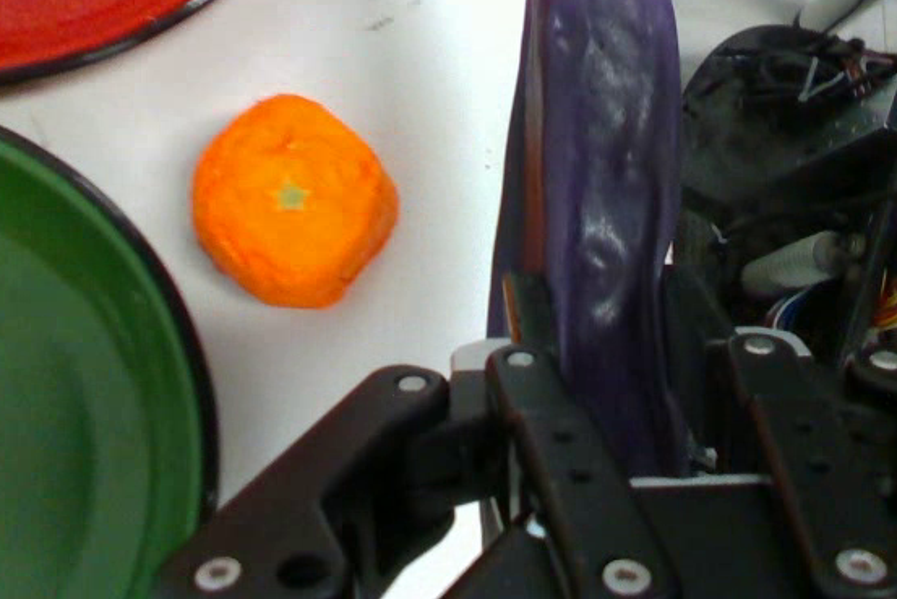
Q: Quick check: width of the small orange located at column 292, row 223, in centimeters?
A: 5.6 centimeters
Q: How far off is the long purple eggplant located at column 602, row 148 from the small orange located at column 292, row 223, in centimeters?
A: 11.4 centimeters
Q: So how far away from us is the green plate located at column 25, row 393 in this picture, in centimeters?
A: 29.2 centimeters
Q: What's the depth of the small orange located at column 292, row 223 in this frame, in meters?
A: 0.270 meters
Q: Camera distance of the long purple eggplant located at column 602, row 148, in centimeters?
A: 18.2 centimeters
